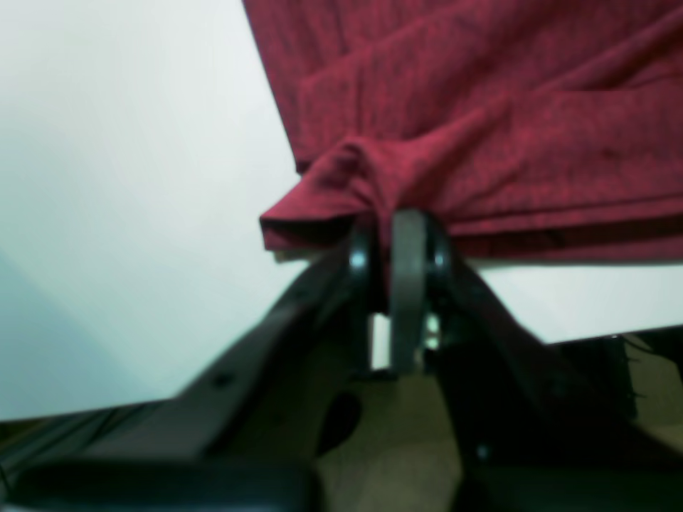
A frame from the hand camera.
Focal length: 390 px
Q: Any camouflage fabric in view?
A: No.
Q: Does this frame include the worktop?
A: Yes.
